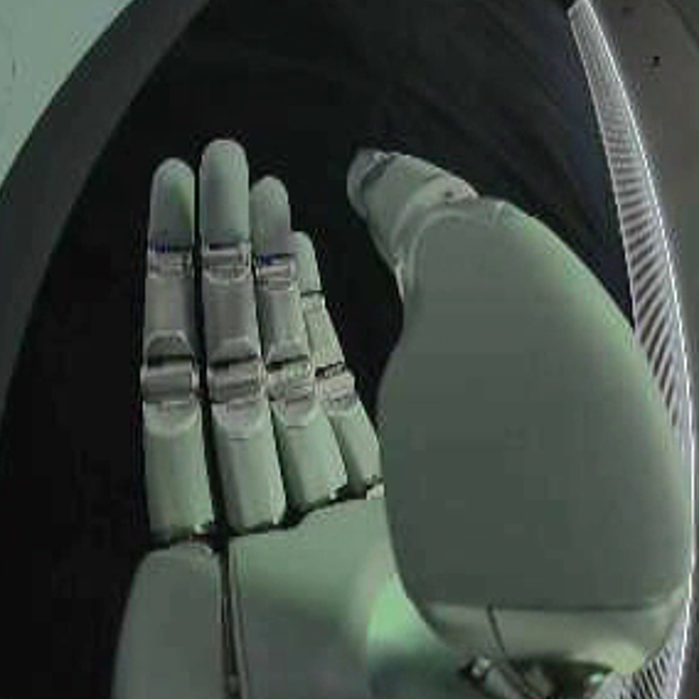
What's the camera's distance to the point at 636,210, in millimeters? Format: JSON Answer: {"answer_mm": 974}
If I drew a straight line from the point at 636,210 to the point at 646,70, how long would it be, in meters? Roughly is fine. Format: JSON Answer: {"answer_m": 0.81}
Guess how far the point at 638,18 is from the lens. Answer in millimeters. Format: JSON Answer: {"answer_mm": 1030}
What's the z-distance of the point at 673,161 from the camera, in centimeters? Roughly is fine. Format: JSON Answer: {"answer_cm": 87}
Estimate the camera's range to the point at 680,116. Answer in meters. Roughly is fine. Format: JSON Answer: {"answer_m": 0.83}
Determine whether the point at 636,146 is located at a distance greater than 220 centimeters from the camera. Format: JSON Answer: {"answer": false}
